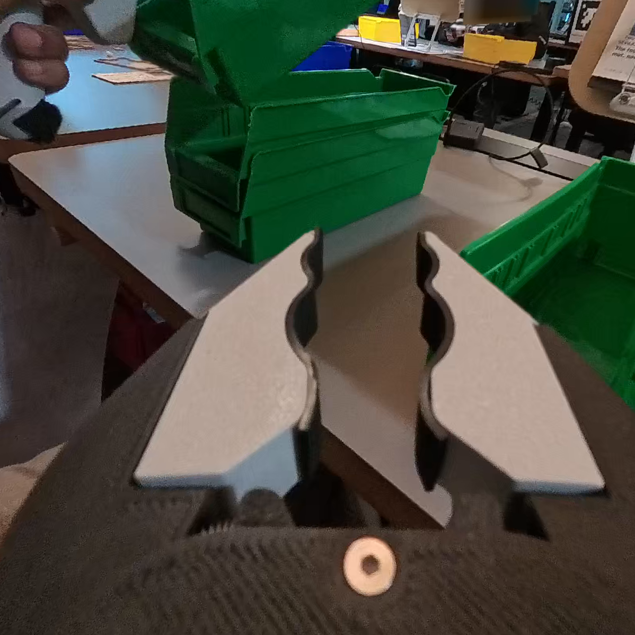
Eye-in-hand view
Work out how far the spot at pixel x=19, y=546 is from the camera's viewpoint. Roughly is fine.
The spot at pixel x=19, y=546 is at a depth of 0.06 m.
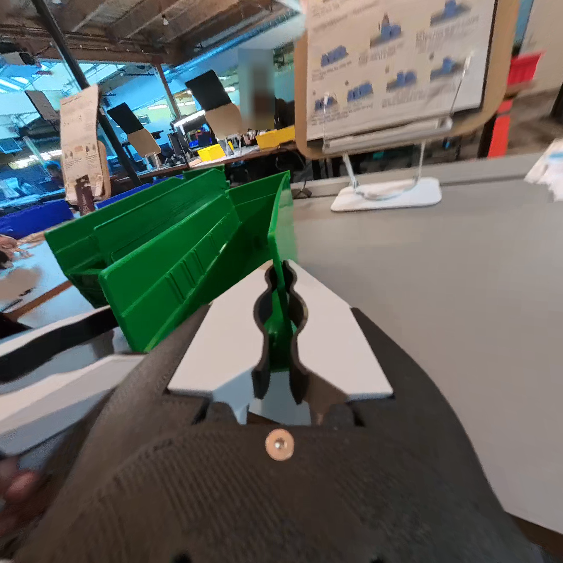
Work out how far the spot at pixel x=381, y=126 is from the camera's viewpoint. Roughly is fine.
The spot at pixel x=381, y=126 is at a depth of 0.43 m.
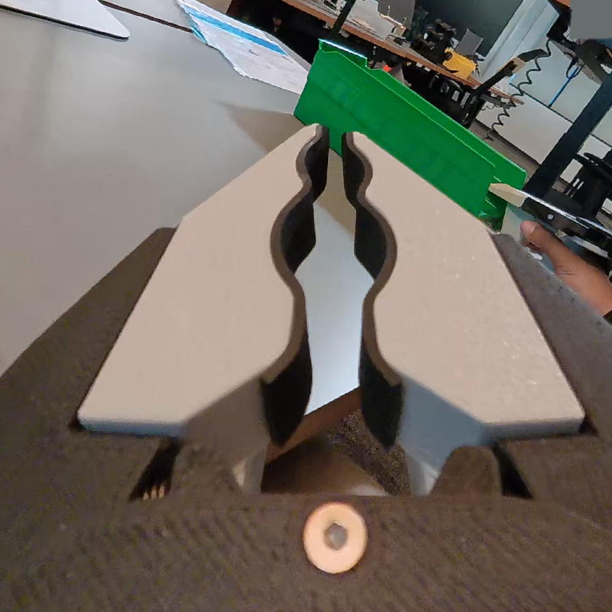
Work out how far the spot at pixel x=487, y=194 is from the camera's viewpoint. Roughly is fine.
The spot at pixel x=487, y=194 is at a depth of 0.55 m.
